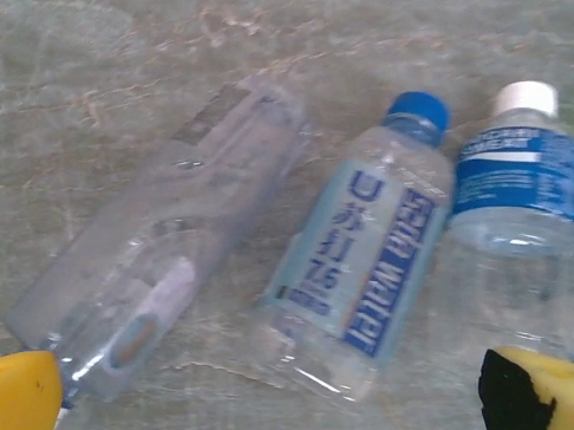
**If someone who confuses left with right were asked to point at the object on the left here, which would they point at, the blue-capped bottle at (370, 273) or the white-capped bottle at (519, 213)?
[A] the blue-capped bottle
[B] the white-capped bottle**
B

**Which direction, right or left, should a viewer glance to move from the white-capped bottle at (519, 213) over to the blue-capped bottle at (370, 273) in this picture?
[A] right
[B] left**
B

